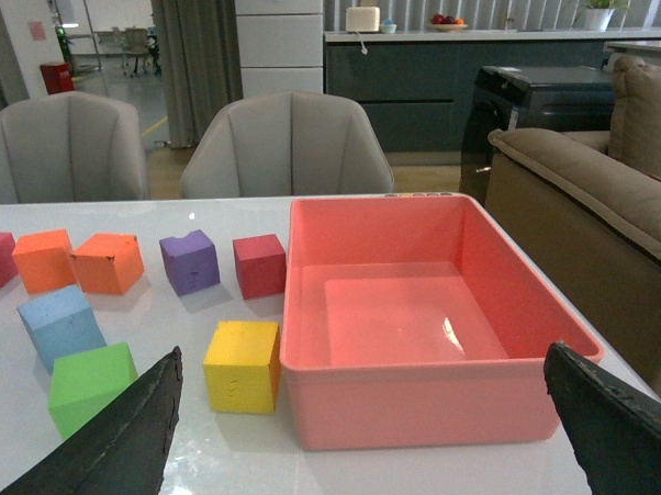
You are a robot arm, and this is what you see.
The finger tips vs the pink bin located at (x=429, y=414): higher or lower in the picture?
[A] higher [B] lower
A
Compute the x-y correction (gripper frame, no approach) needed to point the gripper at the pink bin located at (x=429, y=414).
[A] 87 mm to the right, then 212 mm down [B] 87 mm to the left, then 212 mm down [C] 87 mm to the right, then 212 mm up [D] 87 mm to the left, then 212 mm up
A
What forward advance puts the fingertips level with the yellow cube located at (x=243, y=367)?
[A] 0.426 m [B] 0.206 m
B
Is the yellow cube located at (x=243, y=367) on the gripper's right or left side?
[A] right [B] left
B
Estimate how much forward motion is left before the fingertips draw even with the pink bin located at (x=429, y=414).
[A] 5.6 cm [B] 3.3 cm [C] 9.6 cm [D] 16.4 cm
D
